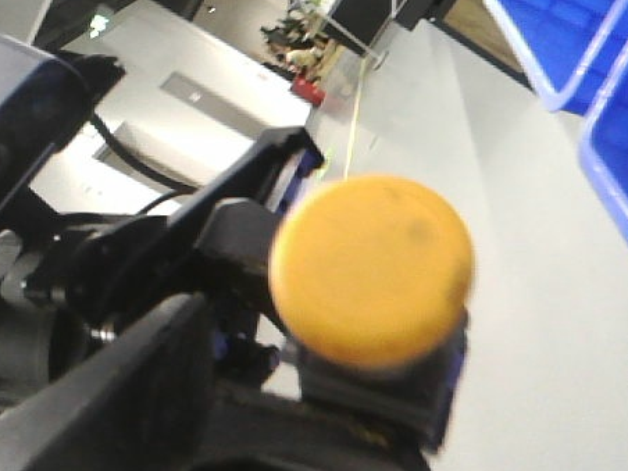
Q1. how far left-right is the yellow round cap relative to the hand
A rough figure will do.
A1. 1 cm left

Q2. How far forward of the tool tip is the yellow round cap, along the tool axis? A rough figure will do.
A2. 1 cm

